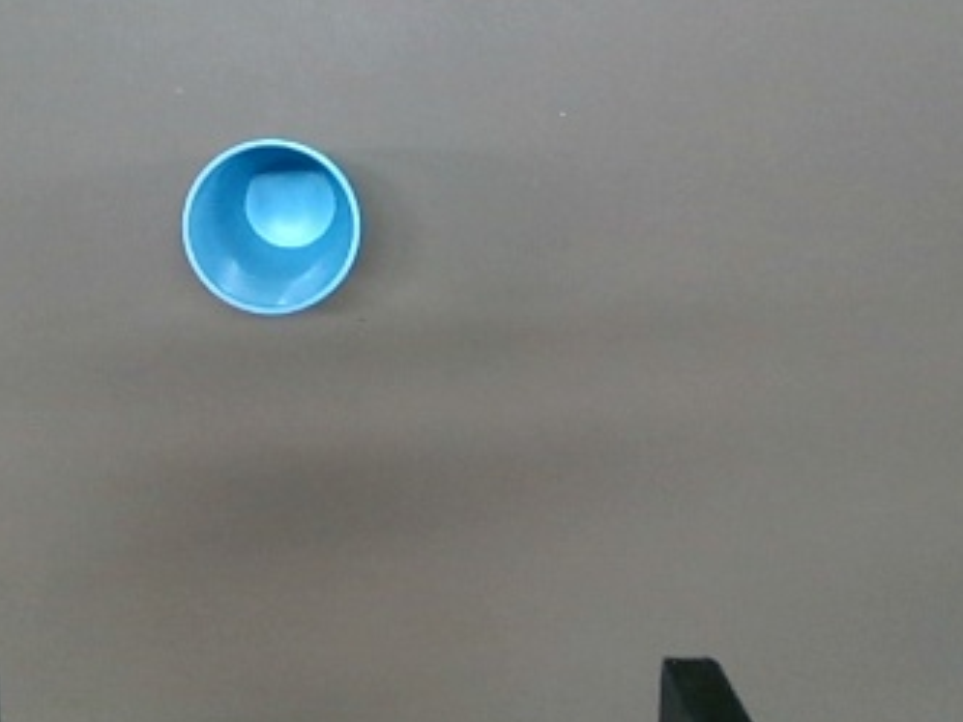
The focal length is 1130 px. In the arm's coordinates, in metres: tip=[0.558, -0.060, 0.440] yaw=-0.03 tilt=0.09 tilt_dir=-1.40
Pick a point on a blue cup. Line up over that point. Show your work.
Blue cup: at (268, 216)
Going straight down, the gripper lands at: (368, 226)
Offset right in the image ≈ -0.051 m
Offset up in the image ≈ 0.009 m
Image right, in the arm's axes = (cos(yaw), sin(yaw)) = (cos(-0.03), sin(-0.03)) = (1.000, -0.030)
Image up, in the arm's axes = (-sin(yaw), cos(yaw)) = (0.030, 1.000)
Move = offset right × image right + offset up × image up = -0.051 × (1.000, -0.030) + 0.009 × (0.030, 1.000) = (-0.051, 0.011) m
Goal = tip + move = (0.558, -0.060) + (-0.051, 0.011) = (0.507, -0.049) m
Length of the move = √((-0.051)² + 0.011²) = 0.052 m
Lined up before the move (within 0.02 m)? 0.052 ≥ 0.02, so no
